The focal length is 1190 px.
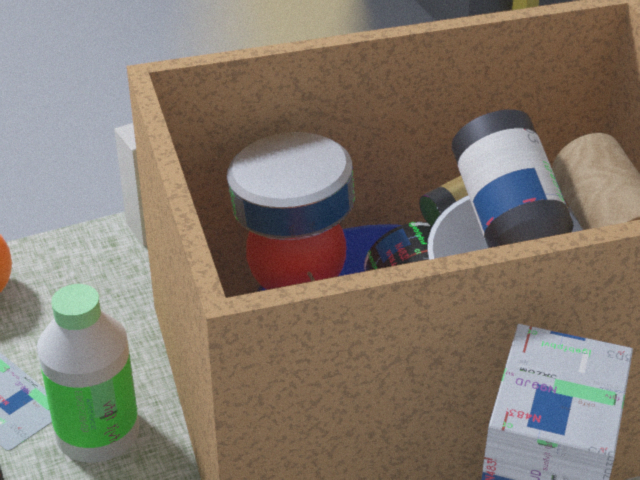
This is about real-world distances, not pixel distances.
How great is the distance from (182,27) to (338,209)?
195.3 cm

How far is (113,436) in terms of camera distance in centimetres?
81.1

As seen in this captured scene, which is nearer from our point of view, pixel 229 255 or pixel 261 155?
pixel 261 155

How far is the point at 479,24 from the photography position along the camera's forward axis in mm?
848

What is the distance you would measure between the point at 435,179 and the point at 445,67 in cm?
10.0

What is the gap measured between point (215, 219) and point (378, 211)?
130 millimetres

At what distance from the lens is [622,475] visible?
805 millimetres

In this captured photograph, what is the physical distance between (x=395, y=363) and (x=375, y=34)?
270 mm

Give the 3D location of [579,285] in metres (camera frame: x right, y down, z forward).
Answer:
(0.147, 0.026, 0.675)

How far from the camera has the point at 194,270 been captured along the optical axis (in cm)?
64.0

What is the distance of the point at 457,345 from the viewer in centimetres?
67.7

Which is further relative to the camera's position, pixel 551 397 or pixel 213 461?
pixel 213 461

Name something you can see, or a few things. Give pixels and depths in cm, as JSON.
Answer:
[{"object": "can", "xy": [291, 185], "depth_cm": 78.5}, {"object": "bottle", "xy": [88, 377], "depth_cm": 76.9}]

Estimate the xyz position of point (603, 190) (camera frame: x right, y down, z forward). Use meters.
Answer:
(0.176, -0.031, 0.739)

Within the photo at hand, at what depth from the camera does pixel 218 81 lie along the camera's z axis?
81.6 centimetres

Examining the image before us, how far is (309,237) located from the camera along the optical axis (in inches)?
32.00

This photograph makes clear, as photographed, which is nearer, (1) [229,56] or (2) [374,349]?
(2) [374,349]

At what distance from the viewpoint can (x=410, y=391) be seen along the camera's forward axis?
0.69 metres
